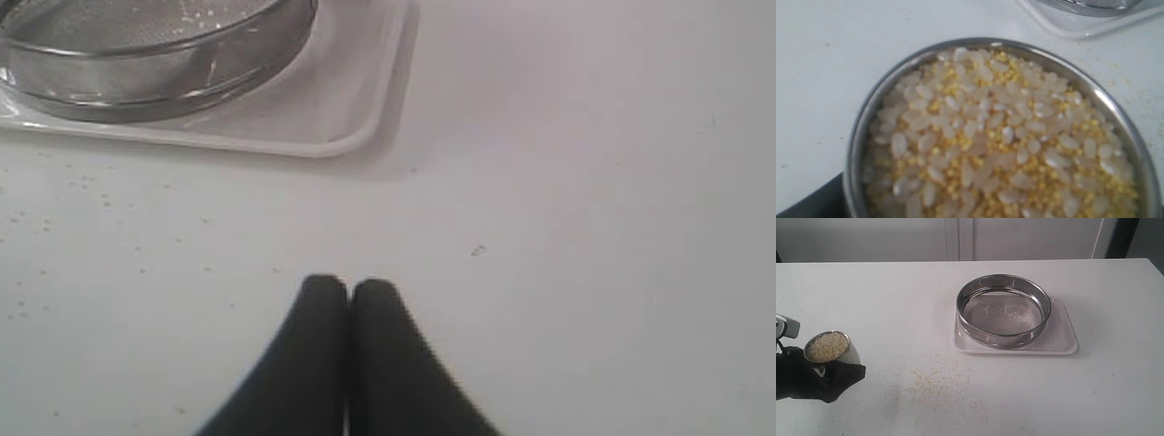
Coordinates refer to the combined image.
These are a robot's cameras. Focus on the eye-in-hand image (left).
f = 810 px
Q1. gripper has to go right for the sieve @ <139, 72>?
A1. no

Q2. Is the sieve @ <139, 72> beyond where the jaws end up after a 60 centimeters advance along their pointing direction?
A2. no

